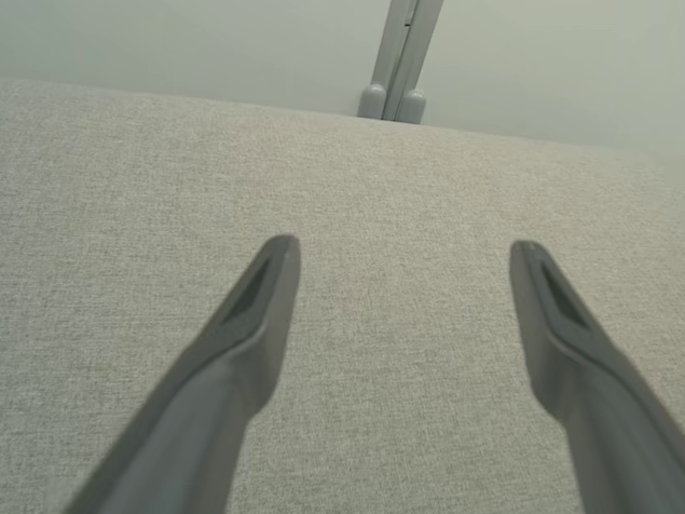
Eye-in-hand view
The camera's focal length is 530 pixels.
Is distance camera to the point at [538, 219] smaller than 200 millimetres?
No.

In terms of distance to the camera, which is greater: the point at [44, 21] or the point at [260, 438]?
The point at [44, 21].

Estimate the true distance between the point at [408, 22] and the point at [242, 388]. A rough figure will do. Don't use digits.
Seven hundred eighty-six millimetres.

